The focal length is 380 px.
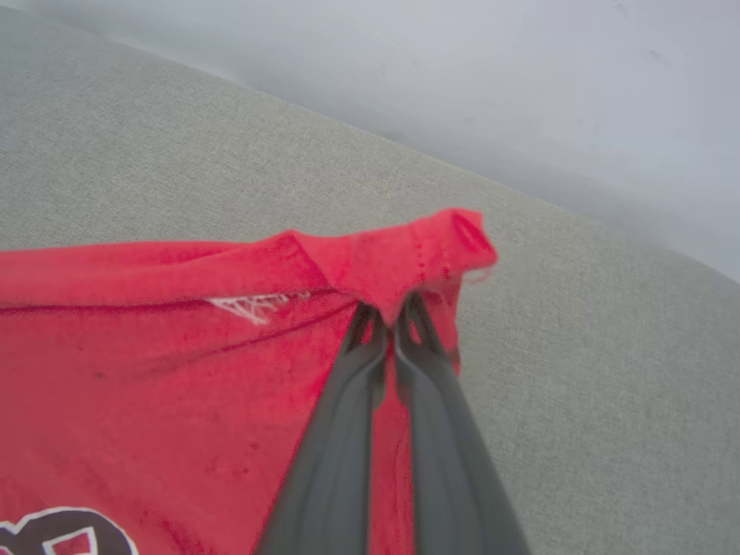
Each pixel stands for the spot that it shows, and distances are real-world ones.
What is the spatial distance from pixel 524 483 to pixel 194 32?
0.667 metres

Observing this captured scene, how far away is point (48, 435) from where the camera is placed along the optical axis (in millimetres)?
216

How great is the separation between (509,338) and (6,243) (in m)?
0.387

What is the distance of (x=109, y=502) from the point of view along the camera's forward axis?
0.209m

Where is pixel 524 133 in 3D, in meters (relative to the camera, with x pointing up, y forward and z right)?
(0.184, 0.466, 0.197)

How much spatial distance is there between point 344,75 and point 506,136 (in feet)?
0.751

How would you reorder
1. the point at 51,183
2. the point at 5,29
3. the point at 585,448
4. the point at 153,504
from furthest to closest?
the point at 5,29
the point at 51,183
the point at 585,448
the point at 153,504

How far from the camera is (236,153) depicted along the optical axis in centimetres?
33.5

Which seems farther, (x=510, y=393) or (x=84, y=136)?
(x=84, y=136)

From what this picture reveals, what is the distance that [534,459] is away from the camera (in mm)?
250

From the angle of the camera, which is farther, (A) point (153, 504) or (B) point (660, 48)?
(B) point (660, 48)

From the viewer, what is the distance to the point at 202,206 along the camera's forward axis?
0.308 metres

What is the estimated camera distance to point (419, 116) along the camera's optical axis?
1.673 feet

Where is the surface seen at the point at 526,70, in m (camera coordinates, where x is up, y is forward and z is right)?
(0.228, 0.399, 0.172)

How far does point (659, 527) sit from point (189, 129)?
1.596 feet

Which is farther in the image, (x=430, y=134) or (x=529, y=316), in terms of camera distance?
(x=430, y=134)

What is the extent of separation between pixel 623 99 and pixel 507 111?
12.5 cm

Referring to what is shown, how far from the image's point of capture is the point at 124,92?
0.360 metres

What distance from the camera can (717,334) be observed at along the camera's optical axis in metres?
0.305

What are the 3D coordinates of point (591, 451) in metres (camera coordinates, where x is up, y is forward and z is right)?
(-0.123, 0.255, 0.157)

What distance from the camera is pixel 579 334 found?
0.950 feet

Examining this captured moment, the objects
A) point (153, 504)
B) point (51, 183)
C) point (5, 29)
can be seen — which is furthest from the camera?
point (5, 29)

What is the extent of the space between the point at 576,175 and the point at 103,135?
535 mm
